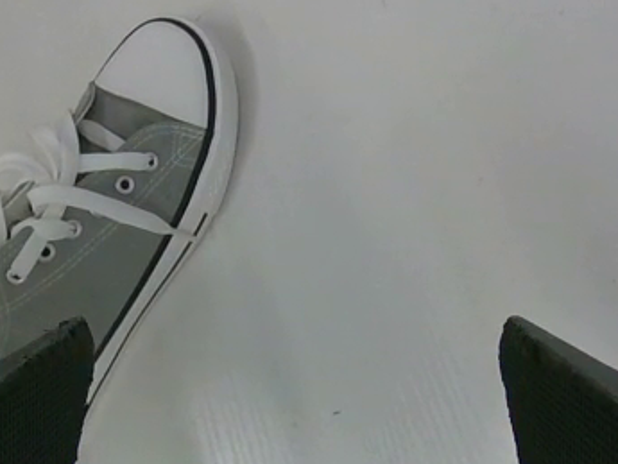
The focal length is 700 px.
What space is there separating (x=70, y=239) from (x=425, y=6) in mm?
221

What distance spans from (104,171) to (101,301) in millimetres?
63

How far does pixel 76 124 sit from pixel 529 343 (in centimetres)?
27.8

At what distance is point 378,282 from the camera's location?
35.2 cm

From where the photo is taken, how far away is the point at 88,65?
414 mm

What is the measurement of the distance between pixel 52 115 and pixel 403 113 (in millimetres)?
206

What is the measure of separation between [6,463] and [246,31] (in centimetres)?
32.8

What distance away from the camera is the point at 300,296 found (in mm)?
358

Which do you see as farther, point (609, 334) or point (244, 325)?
point (244, 325)

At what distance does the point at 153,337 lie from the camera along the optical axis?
0.37 m

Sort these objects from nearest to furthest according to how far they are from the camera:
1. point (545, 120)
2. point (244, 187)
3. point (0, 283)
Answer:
point (0, 283) → point (545, 120) → point (244, 187)

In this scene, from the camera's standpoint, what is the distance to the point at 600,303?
12.93 inches

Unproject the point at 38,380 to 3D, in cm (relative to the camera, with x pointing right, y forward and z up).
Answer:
(-4.6, 11.9, -2.6)

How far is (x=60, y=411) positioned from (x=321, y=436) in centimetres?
23.0

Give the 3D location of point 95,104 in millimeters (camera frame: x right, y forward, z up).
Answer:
(-108, 353, 64)

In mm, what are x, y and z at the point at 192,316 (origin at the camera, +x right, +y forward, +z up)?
(-61, 368, -44)

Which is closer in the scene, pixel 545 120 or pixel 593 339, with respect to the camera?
pixel 593 339

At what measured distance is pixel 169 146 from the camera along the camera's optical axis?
1.132ft

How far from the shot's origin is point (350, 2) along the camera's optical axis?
0.39m

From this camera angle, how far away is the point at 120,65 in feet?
1.19

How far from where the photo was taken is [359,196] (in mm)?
363

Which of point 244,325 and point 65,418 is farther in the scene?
point 244,325

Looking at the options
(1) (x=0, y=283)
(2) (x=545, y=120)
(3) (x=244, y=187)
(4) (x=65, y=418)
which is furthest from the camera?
(3) (x=244, y=187)
